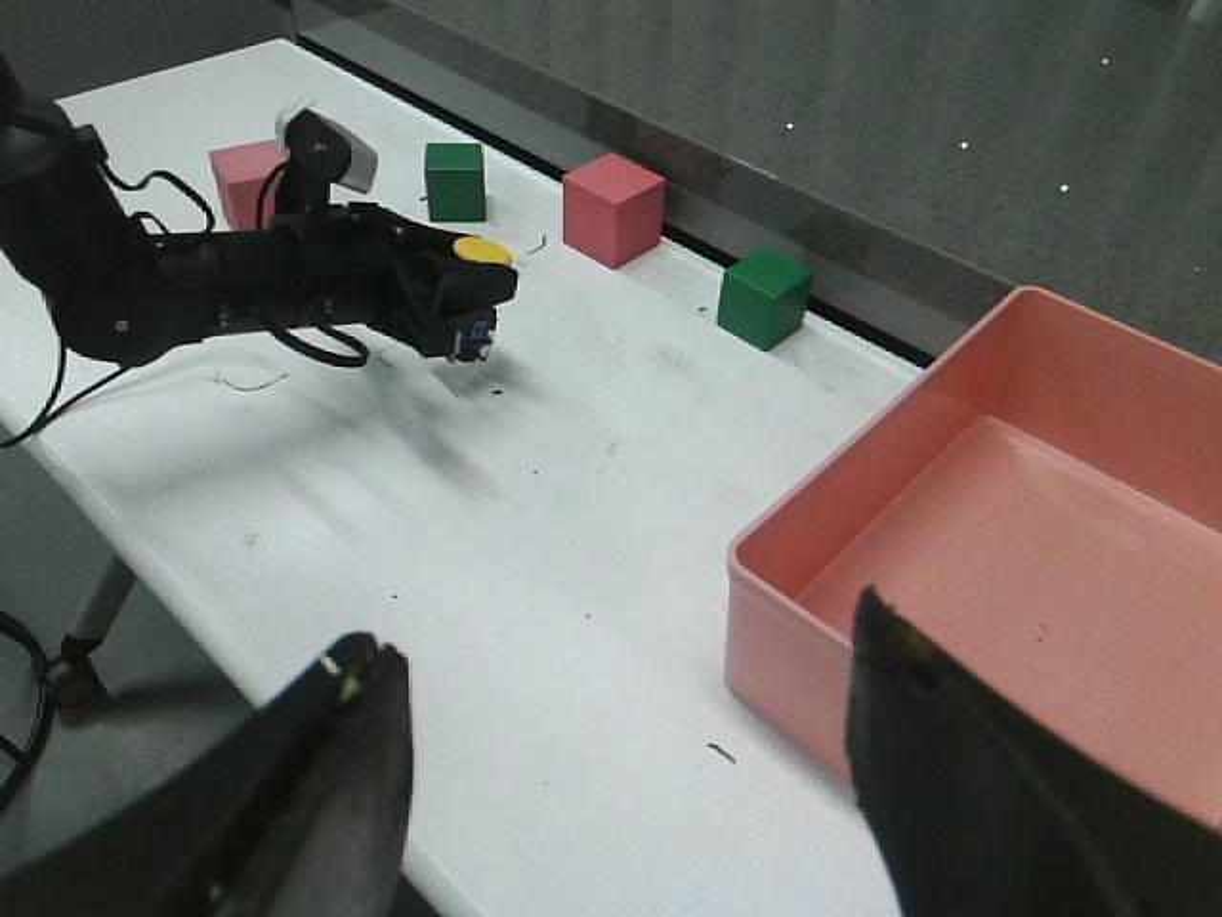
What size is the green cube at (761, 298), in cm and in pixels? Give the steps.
True size: about 6.5 cm
Edge pixels: (743, 338), (781, 257)
Size in the image = sqrt((781 - 743)^2 + (338 - 257)^2) = 89 px
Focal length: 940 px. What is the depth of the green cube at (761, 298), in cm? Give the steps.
Depth = focal length * true size / size in the image = 940 * 6.5 / 89 = 68.7 cm
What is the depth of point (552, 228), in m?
0.806
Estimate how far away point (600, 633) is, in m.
0.510
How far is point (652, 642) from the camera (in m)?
0.507
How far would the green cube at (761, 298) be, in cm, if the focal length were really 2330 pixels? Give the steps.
Depth = focal length * true size / size in the image = 2330 * 6.5 / 89 = 170.2 cm
